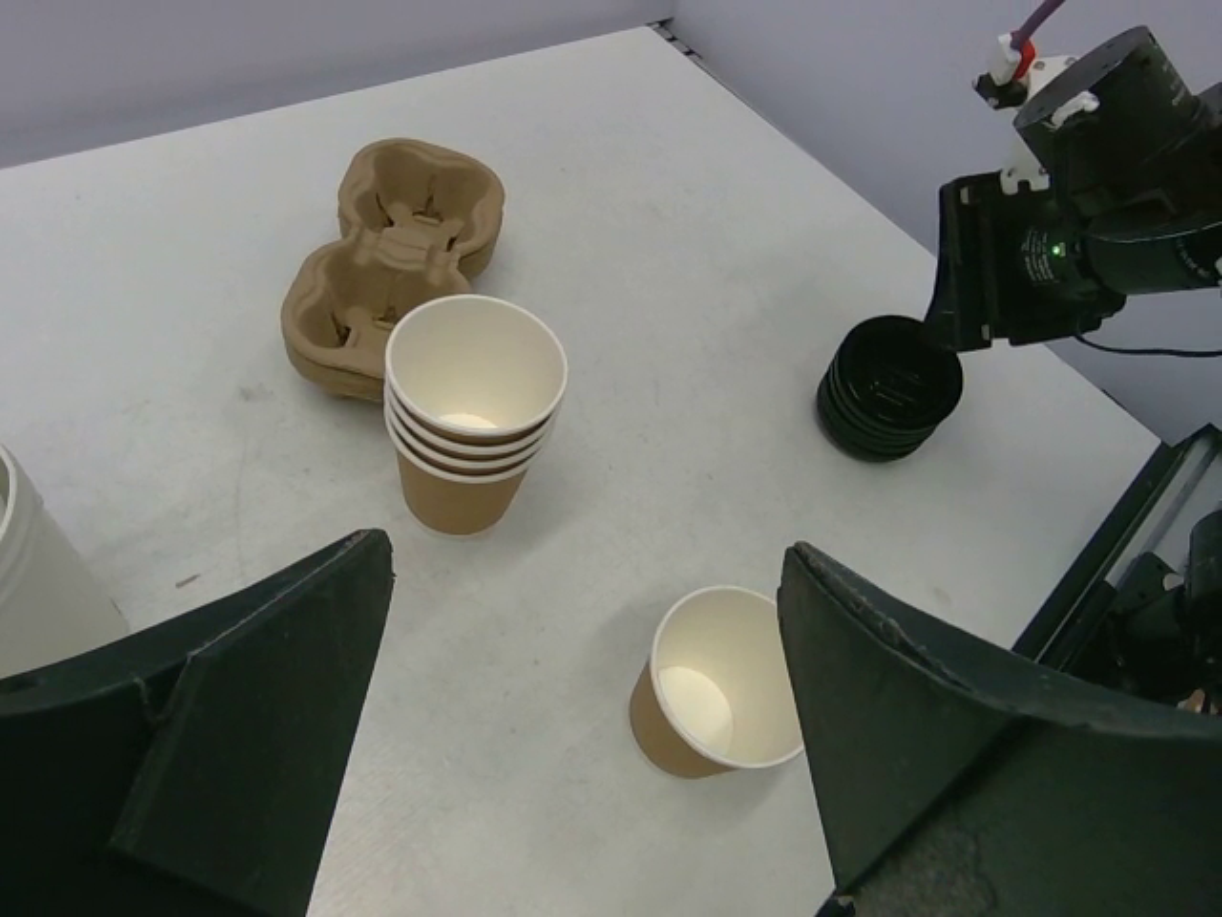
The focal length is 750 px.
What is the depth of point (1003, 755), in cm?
6.4
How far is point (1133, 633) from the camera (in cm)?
50.7
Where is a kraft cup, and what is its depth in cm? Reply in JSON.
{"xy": [711, 707], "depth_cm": 43.6}
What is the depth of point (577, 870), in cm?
37.2
